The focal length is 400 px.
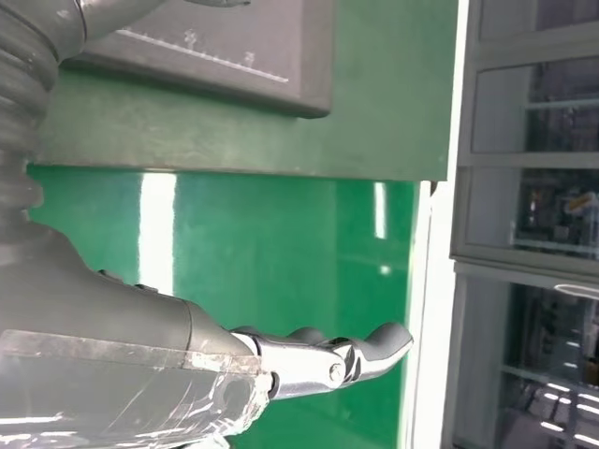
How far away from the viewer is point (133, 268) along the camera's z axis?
0.292 metres

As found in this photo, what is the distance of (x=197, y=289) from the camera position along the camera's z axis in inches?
13.22

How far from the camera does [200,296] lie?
0.339m

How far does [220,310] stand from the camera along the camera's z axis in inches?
14.05

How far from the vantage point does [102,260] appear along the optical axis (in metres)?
0.276
